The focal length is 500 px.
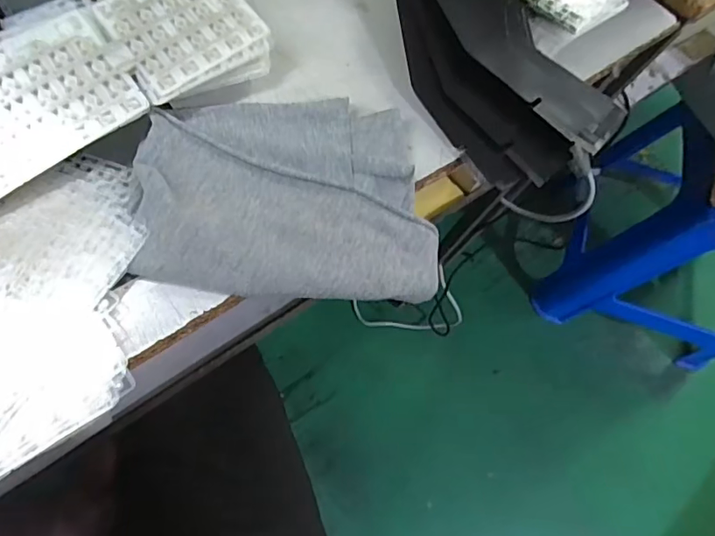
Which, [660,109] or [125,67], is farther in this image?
[660,109]

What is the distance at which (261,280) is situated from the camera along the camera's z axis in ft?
0.85

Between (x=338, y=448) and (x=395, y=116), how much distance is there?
2.904 ft

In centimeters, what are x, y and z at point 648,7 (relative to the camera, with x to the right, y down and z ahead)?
(20.7, -19.2, 39.3)

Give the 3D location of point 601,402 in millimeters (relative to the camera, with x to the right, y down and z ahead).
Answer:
(516, 285, 1240)

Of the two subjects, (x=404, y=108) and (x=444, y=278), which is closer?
(x=404, y=108)

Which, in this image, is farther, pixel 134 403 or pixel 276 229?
pixel 134 403

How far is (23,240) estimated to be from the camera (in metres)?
0.24

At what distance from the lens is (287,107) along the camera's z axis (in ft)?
0.99

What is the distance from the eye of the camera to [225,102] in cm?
30.5

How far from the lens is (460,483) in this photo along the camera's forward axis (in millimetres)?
1128

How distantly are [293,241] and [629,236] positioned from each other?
3.035 feet

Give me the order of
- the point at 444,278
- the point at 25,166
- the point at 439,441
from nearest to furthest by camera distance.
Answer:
1. the point at 25,166
2. the point at 444,278
3. the point at 439,441

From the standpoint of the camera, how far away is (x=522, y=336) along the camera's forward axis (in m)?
1.24

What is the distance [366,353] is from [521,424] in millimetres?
365

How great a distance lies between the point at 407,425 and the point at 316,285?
3.045 ft

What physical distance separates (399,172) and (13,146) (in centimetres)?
21.5

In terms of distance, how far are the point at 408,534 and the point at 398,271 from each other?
3.066ft

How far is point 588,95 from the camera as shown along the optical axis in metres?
0.30

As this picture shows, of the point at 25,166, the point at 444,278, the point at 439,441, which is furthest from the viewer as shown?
the point at 439,441

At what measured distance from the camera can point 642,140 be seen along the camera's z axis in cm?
106.1

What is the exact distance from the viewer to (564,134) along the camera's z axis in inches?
11.72

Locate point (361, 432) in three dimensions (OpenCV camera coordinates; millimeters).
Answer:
(-3, 336, 1096)
